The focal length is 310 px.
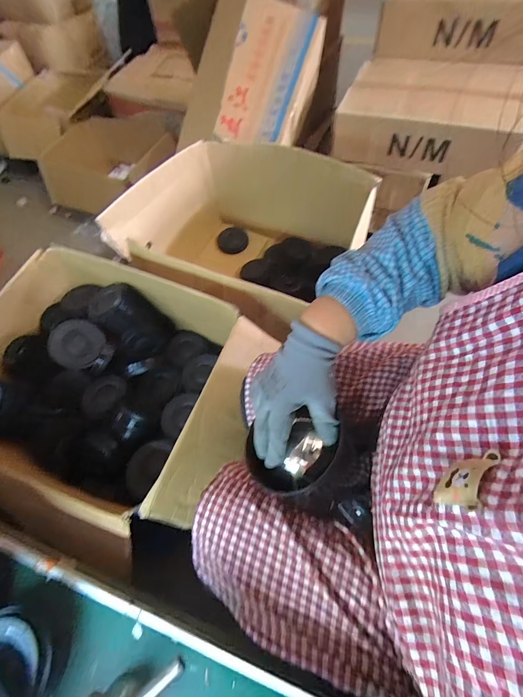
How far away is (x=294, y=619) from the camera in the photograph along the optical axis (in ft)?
1.071

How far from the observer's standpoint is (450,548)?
200 millimetres

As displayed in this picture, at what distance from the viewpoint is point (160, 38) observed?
6.712 ft

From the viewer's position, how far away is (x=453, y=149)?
1218 mm

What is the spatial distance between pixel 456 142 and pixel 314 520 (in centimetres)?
148.1

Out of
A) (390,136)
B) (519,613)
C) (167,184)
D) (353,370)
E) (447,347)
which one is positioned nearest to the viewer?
(519,613)

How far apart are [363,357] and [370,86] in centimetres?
144.4

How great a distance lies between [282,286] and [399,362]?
722 mm

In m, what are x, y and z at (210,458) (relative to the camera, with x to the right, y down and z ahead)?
(-0.096, 0.208, 0.584)

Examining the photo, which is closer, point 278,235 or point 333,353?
point 333,353

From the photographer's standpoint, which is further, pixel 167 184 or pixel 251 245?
pixel 251 245

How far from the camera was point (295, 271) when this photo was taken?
1.106 metres

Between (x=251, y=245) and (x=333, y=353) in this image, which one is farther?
(x=251, y=245)

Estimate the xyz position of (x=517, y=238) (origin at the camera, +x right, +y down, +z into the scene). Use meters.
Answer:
(0.209, -0.089, 0.251)

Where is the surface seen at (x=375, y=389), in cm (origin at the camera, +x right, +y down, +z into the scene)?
(15.8, 5.7, 42.7)

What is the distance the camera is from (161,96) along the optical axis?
1767 mm

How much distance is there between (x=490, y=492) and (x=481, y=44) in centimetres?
192.3

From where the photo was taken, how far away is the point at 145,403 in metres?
0.779

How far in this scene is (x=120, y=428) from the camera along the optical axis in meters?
0.676

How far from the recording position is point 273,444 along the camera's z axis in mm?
346

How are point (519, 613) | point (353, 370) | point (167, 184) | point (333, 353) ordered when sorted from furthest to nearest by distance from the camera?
point (167, 184) → point (353, 370) → point (333, 353) → point (519, 613)

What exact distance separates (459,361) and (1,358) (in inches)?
39.72

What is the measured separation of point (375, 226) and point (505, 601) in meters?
1.643
